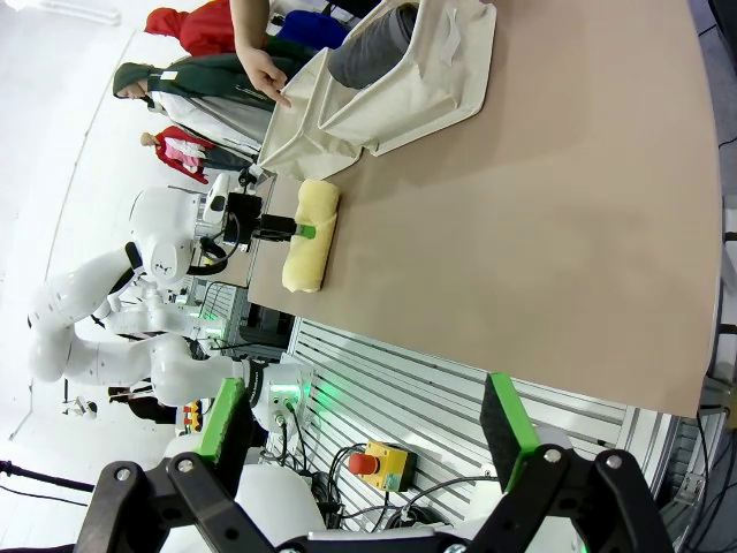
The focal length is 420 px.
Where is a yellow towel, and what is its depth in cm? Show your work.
Position in the image: (303, 273)
Edge pixels: (300, 291), (322, 181)
Apparent size = √((322 − 300)² + (291 − 181)²) = 112 px
Actual size ≈ 21.6 cm
Distance = focal length × actual size ÷ apparent size = 420 × 21.6 ÷ 112 = 81.0 cm
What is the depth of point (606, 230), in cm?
33.3
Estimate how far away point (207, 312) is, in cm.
251.5
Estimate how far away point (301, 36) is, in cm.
273.9
